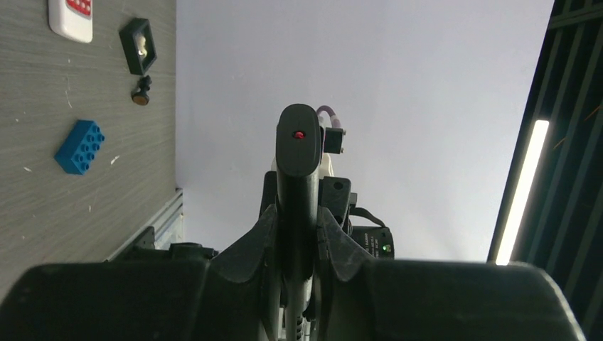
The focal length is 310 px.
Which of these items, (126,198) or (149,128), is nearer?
(126,198)

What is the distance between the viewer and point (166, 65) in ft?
2.15

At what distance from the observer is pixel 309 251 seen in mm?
115

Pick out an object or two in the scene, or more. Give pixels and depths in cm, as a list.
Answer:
- table (43, 198): 33.6 cm

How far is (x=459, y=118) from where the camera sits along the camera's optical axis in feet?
2.70

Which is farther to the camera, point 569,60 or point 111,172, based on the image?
point 569,60

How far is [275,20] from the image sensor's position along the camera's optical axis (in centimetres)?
72.9

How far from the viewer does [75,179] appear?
388mm

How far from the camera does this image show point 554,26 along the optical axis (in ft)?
6.69

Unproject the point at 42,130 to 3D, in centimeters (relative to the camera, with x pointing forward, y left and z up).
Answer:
(32.7, 28.0, 4.4)

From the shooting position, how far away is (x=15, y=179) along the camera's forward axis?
300 millimetres

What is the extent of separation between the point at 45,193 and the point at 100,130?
12.7 centimetres

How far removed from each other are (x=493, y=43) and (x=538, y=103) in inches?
70.83

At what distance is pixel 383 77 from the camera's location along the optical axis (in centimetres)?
78.0

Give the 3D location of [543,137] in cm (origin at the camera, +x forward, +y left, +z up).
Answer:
(206.1, -164.5, 23.0)

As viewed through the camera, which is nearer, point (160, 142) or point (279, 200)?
point (279, 200)

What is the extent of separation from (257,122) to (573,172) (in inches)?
83.72

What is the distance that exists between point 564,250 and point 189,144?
2296 mm
